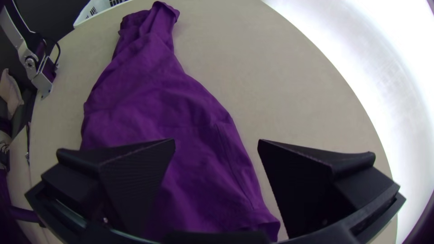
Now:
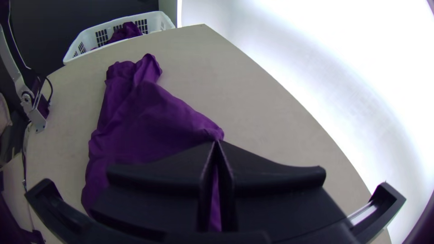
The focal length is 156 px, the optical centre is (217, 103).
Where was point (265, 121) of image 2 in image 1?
[301, 77]
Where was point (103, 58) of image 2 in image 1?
[117, 15]
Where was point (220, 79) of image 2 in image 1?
[250, 30]
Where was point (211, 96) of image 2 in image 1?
[241, 45]
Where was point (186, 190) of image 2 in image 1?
on the gripper
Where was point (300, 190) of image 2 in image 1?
on the gripper
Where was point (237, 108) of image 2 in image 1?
[271, 60]
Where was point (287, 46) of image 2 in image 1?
[320, 6]
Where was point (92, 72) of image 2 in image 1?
[104, 28]
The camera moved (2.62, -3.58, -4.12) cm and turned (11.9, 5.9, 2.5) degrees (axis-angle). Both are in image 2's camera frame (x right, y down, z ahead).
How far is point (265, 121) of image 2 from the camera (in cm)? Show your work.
Match in image 1: (301, 77)
Lens distortion: too large to triangulate
Depth by eye: about 31.2 cm
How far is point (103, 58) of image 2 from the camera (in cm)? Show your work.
Match in image 1: (117, 15)
Lens distortion: too large to triangulate
Depth by eye: about 41.0 cm
